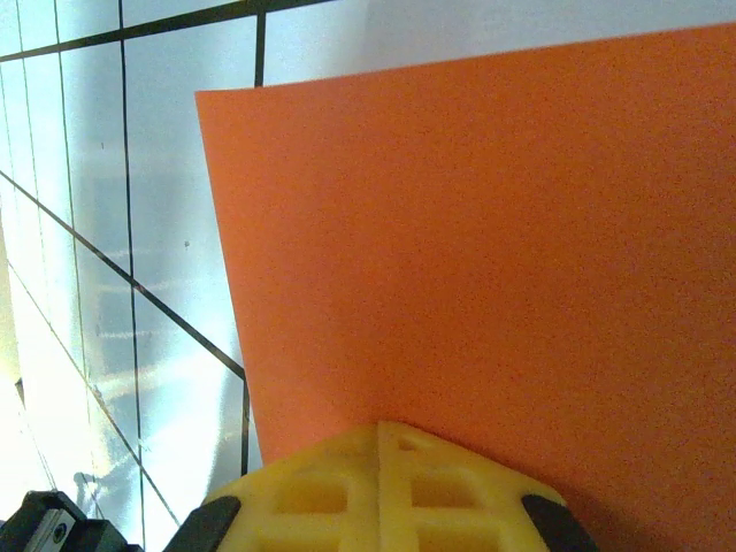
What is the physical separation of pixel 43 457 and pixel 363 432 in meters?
0.591

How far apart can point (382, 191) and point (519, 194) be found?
24mm

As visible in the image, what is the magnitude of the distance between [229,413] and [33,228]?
1.047 ft

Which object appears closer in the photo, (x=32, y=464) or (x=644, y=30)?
(x=644, y=30)

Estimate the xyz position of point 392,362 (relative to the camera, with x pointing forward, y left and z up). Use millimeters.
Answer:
(84, -5, -15)

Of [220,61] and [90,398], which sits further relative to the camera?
[90,398]

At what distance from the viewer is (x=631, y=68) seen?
0.165 feet

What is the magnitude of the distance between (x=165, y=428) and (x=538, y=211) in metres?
0.191

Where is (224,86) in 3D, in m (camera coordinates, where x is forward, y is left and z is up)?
(0.124, 0.039, 0.053)

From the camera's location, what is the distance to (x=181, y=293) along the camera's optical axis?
0.164 metres

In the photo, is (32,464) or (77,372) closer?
(77,372)

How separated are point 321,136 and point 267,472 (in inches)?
2.33

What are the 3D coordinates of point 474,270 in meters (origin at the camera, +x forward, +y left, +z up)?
(0.069, -0.016, 0.002)

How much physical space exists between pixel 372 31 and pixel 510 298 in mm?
56

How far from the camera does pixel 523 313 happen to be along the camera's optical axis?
65 mm

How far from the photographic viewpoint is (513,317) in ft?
0.217

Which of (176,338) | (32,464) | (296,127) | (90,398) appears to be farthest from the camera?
(32,464)

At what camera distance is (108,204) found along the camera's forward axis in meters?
0.212

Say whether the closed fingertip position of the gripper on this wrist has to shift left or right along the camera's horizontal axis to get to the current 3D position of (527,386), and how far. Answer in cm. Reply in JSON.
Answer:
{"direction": "right", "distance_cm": 2.1}

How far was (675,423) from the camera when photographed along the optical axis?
2.12 inches

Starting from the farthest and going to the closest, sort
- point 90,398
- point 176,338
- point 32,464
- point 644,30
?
point 32,464, point 90,398, point 176,338, point 644,30

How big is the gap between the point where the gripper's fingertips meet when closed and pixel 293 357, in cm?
2.9

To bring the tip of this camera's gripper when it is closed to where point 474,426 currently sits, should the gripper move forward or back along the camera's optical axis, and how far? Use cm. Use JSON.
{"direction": "back", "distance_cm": 1.8}

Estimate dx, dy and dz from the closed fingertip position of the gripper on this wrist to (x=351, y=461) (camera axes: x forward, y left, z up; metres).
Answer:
(-0.019, 0.005, 0.005)

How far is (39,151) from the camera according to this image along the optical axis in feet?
1.006

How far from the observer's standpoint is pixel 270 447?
0.122 meters

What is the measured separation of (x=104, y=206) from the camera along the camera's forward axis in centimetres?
21.8
